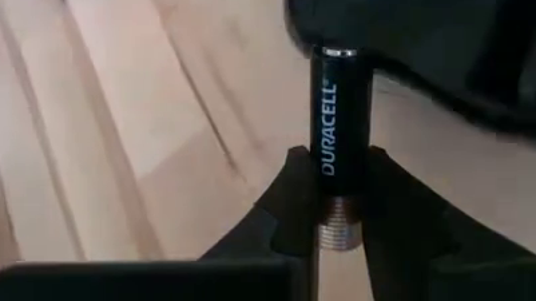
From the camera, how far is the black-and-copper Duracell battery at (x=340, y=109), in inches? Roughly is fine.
roughly 3 inches
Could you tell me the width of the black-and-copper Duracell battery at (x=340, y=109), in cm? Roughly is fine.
roughly 1 centimetre
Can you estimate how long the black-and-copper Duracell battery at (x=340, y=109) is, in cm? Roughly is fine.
roughly 4 centimetres
